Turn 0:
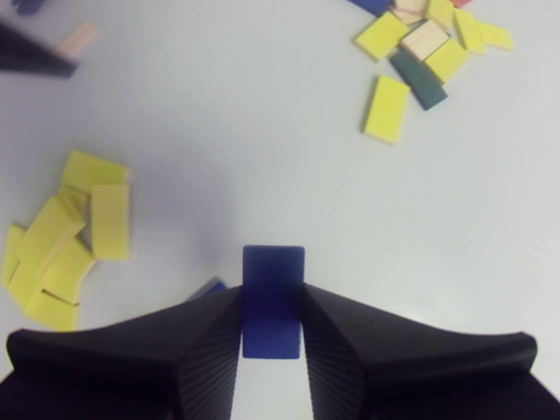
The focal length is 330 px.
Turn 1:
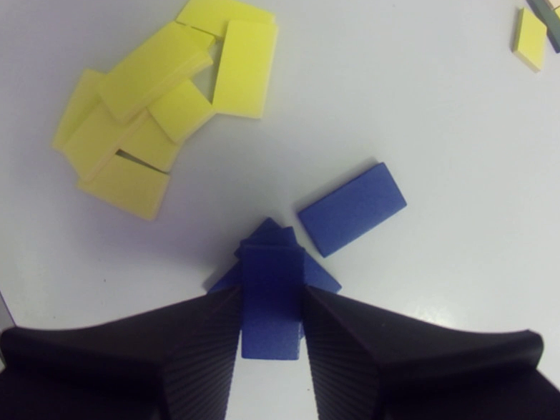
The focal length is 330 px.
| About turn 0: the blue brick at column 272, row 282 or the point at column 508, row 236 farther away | The point at column 508, row 236 |
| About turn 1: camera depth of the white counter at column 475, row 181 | 137 mm |
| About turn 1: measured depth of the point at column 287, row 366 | 137 mm |
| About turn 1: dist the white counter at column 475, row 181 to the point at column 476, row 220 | 18 mm |
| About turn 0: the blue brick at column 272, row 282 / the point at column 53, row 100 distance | 184 mm |
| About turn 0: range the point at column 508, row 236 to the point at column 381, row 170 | 110 mm |
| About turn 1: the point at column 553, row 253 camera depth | 139 mm |
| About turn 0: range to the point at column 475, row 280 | 185 mm |
